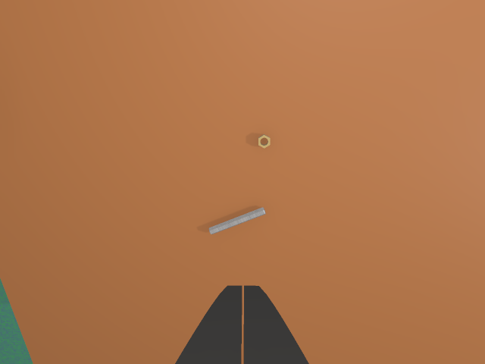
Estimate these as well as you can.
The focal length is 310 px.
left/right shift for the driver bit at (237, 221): left by 0.6 cm
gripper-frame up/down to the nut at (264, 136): up by 6.6 cm
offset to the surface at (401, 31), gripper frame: right by 11.9 cm; up by 14.5 cm; forward by 11.9 cm
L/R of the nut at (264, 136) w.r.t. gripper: right
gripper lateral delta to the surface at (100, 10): left by 11.1 cm
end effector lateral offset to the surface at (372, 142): right by 10.7 cm
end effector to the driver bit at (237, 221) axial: 11.9 cm
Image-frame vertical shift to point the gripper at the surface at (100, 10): up
